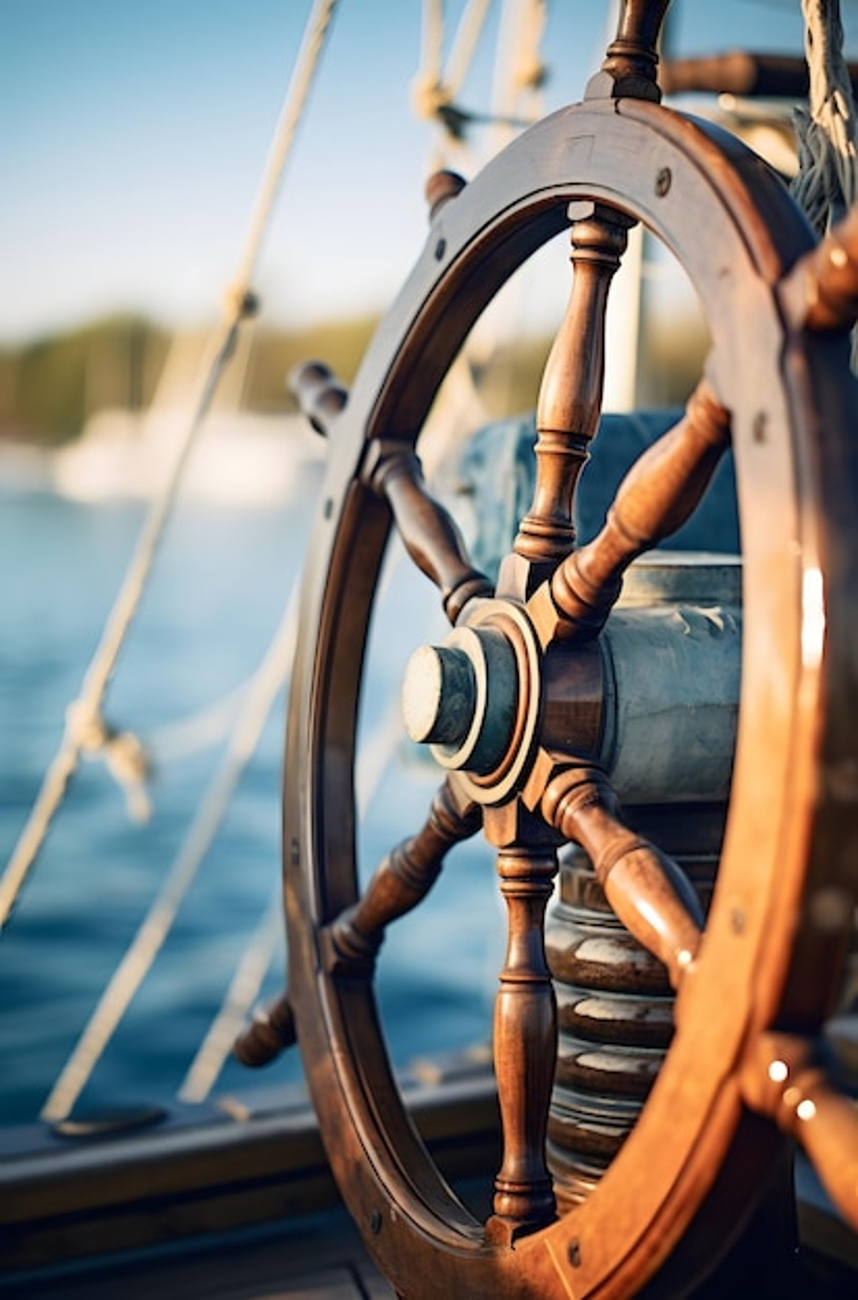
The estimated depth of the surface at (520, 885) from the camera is 2287 mm.
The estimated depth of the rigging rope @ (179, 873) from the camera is 4317 mm.
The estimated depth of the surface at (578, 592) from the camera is 2215 mm.
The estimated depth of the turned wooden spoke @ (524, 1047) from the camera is 2251 mm.
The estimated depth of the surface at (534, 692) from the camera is 2255 mm.
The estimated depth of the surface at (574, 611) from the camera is 2231 mm.
